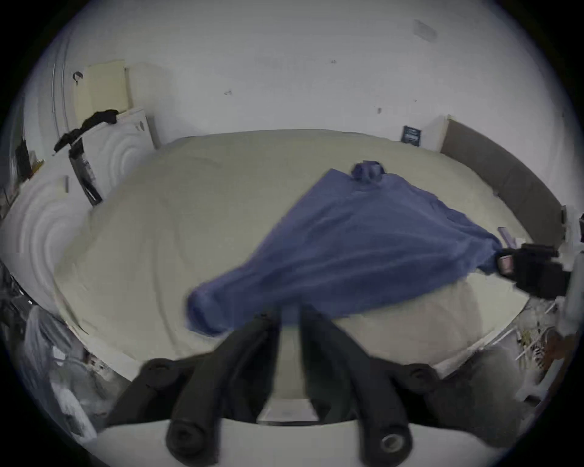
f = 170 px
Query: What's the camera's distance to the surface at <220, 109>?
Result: 85.3 cm
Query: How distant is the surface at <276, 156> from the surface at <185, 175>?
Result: 31.3 cm
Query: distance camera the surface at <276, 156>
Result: 55.0 cm
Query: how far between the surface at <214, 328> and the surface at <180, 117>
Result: 133.1 cm
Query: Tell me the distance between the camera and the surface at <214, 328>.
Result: 17.1 cm
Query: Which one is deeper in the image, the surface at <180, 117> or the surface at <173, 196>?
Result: The surface at <180, 117>
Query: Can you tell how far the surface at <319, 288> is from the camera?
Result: 21.9 cm
